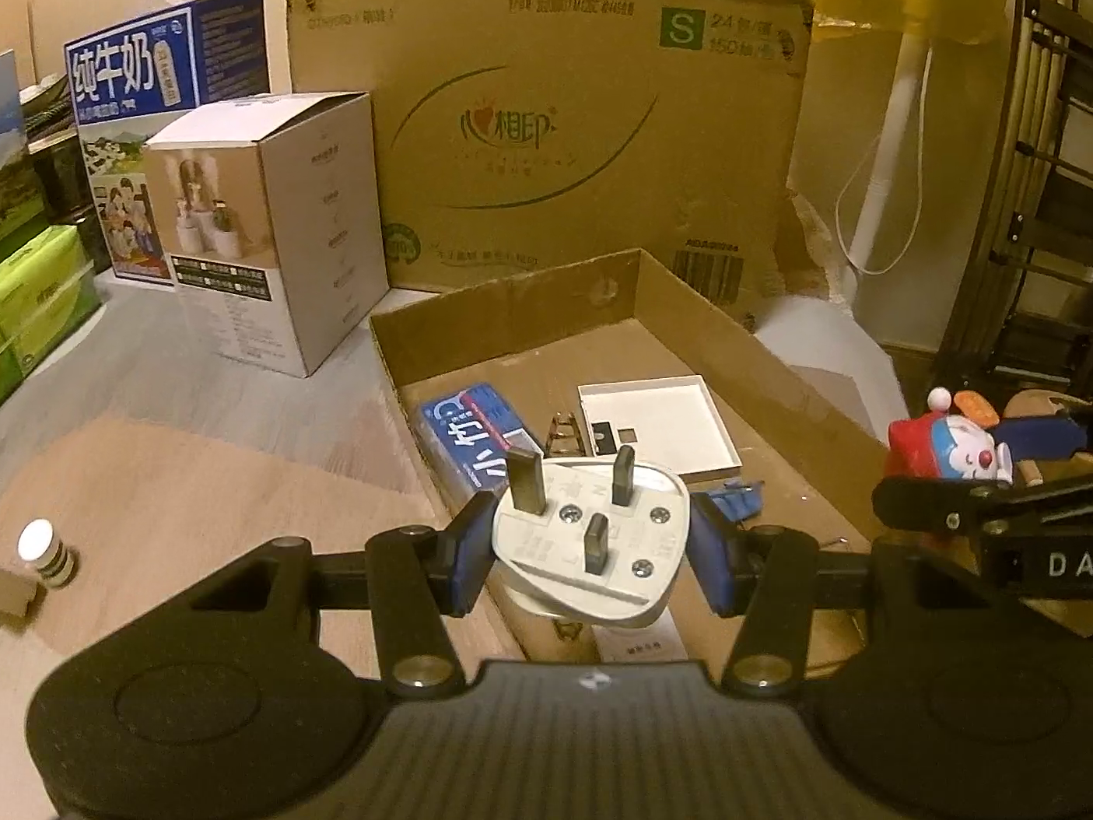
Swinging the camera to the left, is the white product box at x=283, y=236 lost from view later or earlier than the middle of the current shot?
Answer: later
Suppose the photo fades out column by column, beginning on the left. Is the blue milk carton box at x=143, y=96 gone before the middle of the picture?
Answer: yes
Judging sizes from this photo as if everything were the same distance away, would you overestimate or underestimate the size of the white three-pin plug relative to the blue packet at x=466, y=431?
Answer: overestimate
